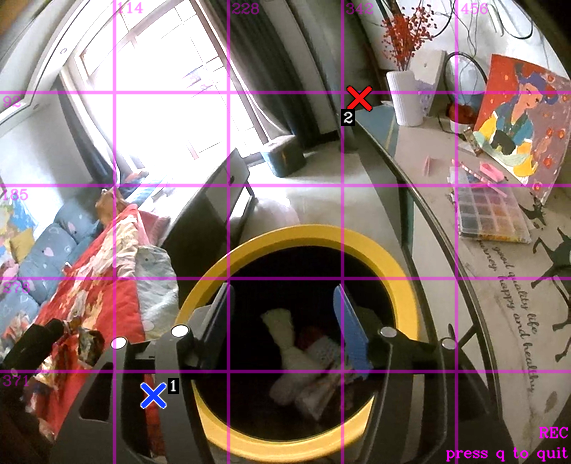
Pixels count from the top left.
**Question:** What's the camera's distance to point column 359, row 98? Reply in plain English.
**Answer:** Around 1.26 m.

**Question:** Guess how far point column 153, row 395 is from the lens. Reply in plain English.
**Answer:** Roughly 0.13 m.

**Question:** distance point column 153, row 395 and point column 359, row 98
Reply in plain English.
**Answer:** Estimated: 1.70 m.

